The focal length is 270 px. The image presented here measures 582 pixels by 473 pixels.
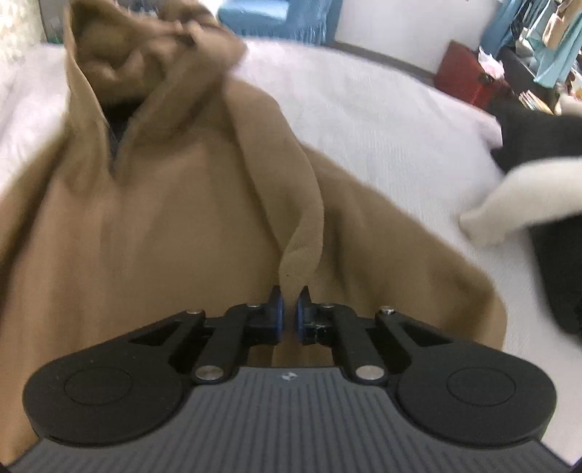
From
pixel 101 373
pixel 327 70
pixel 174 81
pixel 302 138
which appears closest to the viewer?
pixel 101 373

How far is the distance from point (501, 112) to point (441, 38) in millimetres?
1674

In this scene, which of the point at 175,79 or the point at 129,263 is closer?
the point at 129,263

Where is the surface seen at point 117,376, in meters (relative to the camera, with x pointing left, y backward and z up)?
(0.044, -0.050, -0.037)

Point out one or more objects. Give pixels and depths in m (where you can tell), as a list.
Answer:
- black garment [538,138]
- white bedspread [382,120]: 0.341 m
- cream garment [509,204]: 0.208 m
- tan hoodie [153,233]: 0.207 m

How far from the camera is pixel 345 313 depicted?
0.318ft

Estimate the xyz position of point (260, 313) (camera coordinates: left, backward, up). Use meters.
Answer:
(0.013, -0.103, -0.034)

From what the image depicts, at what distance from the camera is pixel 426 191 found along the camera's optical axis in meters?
0.290

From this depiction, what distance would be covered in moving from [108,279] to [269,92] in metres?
0.298

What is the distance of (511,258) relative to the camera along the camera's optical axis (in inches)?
10.38

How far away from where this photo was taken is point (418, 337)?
7.9 centimetres

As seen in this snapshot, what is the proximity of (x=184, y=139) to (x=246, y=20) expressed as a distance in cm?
110.8

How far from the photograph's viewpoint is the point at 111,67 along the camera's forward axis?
0.754ft

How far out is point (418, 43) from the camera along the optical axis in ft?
4.746

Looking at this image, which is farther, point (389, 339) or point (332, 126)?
point (332, 126)

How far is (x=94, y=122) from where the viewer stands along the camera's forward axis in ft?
0.748

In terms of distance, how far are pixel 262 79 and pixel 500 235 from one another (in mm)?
369

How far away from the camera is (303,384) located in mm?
57
